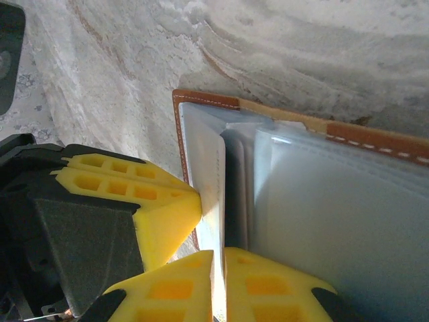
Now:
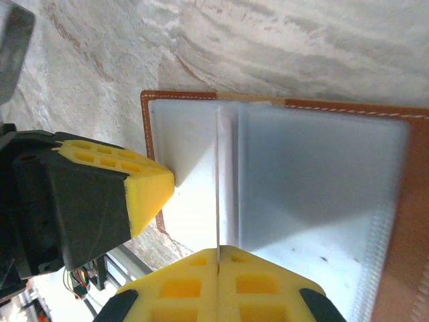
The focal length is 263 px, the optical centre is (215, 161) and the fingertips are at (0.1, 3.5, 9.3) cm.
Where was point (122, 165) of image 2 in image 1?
[135, 190]
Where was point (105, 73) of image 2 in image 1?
[127, 70]
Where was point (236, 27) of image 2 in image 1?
[275, 1]
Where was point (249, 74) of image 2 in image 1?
[294, 68]
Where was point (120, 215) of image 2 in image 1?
[131, 256]
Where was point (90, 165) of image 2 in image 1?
[91, 195]
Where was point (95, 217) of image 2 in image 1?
[101, 257]
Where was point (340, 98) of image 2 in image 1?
out of view
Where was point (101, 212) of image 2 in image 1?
[107, 252]
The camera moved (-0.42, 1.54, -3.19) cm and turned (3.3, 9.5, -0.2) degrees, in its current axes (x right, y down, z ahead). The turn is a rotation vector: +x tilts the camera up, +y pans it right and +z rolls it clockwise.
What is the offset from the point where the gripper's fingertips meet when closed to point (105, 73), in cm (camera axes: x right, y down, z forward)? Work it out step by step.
Same point in image 1: (127, 70)
Lens distortion: small
Corrected for the turn = (127, 70) rotated by (-3.3, -9.5, 0.2) degrees = (78, 80)
Disparity in x = 78 - 105 = -27 px
Pixels from centre = 78 - 215 = -137 px
Depth = (focal length * move right - pixels from centre * move ahead) / disparity = (263 * (-0.42) - (-137) * (-3.19)) / (-27) = (-110.46 - 437.03) / (-27) = -547.49 / (-27) = 20.3 cm
Right of the camera ~ -8.6 cm
Down from the camera ~ -6.9 cm
Offset = (right, down, depth) - fingertips = (-8.6, -6.9, 20.3) - (0.1, 3.5, 9.3) = (-8.7, -10.4, 11.0) cm
Is that point where the fingertips would close? no
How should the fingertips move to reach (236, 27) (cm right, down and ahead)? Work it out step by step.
Same point in image 1: (275, 1)
Lens distortion: small
Corrected for the turn = (275, 1) rotated by (-3.3, -9.5, 0.2) degrees = (230, 25)
Disparity in x = 230 - 236 = -6 px, too small to triangulate
Estimated depth ~ 11.7 cm
Right of the camera = (x - centre x) * depth / focal length = (236 - 215) * 11.7 / 263 = 0.9 cm
Down from the camera = (y - centre y) * depth / focal length = (27 - 161) * 11.7 / 263 = -6.0 cm
Offset = (right, down, depth) - fingertips = (0.9, -6.0, 11.7) - (0.1, 3.5, 9.3) = (0.8, -9.5, 2.4) cm
Is that point where the fingertips would close? no
